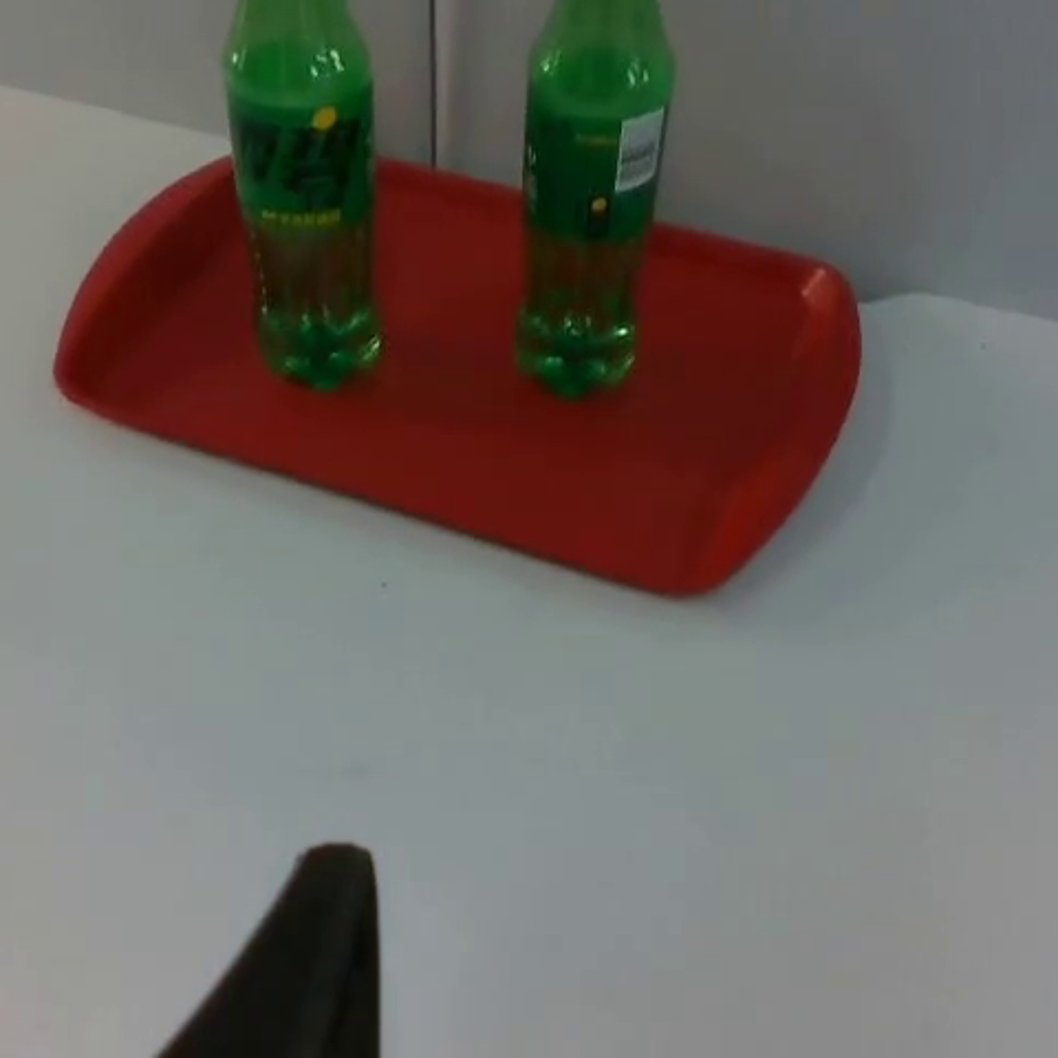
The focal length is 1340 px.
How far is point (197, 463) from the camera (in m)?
0.64
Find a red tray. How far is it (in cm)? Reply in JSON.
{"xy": [655, 483], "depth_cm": 62.9}
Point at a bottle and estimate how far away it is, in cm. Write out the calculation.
Location: (298, 78)
Opposite edges: (238, 195), (372, 191)
Span in the image = sqrt((372 - 238)^2 + (195 - 191)^2) = 134 px
Physical span: about 6.0 cm
Distance = focal length * physical span / span in the image = 1340 * 6.0 / 134 = 60.0 cm
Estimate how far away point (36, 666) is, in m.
0.56
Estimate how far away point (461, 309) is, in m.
0.72
